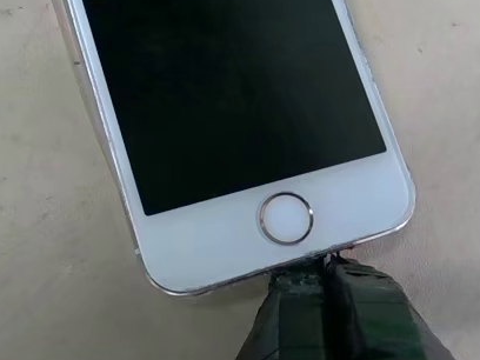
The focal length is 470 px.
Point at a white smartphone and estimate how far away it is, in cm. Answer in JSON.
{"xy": [238, 112], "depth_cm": 9.5}
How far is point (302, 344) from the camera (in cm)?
6.6
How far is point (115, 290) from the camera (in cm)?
9.3
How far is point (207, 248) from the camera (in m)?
0.090
